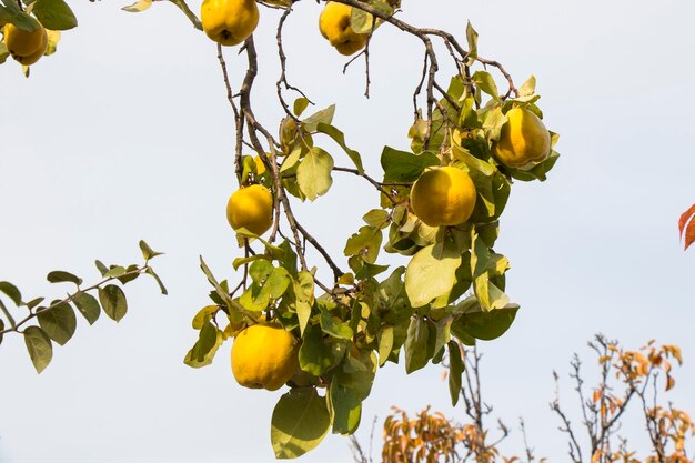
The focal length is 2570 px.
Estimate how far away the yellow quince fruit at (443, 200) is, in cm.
301.0
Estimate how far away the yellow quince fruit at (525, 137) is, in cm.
308.8
